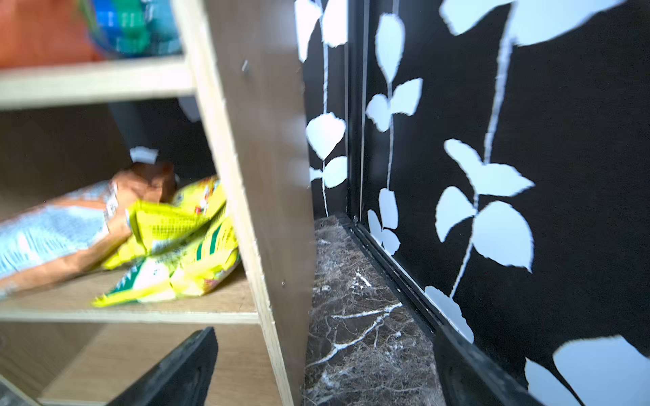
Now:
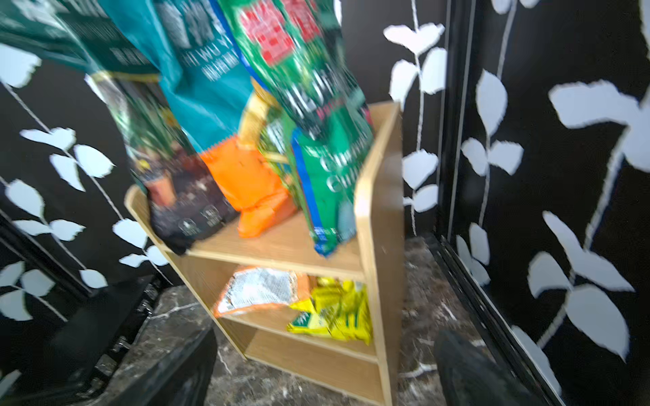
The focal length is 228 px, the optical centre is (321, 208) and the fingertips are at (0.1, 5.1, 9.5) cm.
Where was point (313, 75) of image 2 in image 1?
out of view
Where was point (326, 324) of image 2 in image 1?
[167, 271]
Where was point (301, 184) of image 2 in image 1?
out of view
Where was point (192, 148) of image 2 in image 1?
out of view
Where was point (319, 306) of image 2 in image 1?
[149, 236]
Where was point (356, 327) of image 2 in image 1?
[213, 252]
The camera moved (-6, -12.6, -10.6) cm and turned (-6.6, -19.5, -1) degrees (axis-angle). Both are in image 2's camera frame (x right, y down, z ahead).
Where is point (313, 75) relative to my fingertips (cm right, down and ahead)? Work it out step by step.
Match in image 1: out of view, so can't triangulate
Depth by eye ≈ 17.4 cm
Right of the camera ≈ -0.6 cm
Down from the camera ≈ -9.5 cm
From the fingertips = (right, down, depth) - fingertips = (-0.6, -9.5, 17.4) - (0.1, 5.1, 9.5) = (-0.7, -14.6, 7.9) cm
If I closed now, would that point be between the fingertips? no
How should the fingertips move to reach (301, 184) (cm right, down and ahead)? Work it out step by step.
Match in image 1: out of view, so can't triangulate
Depth by eye ≈ 21.7 cm
Right of the camera ≈ -1.9 cm
Down from the camera ≈ -2.1 cm
From the fingertips = (right, down, depth) - fingertips = (-1.9, -2.1, 21.7) - (0.1, 5.1, 9.5) = (-2.0, -7.2, 12.2) cm
If I closed now, would that point be between the fingertips? no
